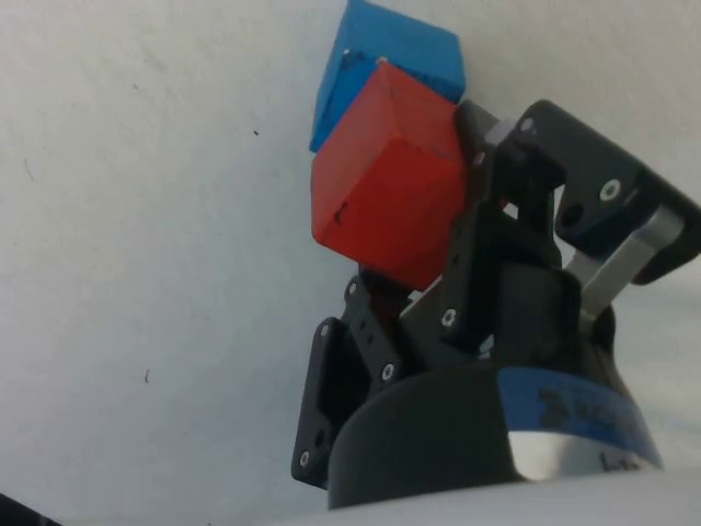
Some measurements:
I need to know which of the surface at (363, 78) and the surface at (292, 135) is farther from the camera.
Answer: The surface at (292, 135).
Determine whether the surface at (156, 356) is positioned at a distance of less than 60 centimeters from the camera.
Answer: Yes.
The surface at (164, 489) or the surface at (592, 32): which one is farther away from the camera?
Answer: The surface at (164, 489).
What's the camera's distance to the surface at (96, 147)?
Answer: 34 centimeters.
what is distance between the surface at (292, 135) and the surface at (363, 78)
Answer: 9 centimeters.
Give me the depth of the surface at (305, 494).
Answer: 57 centimeters.
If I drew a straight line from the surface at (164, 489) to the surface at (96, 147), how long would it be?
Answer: 34 centimeters.
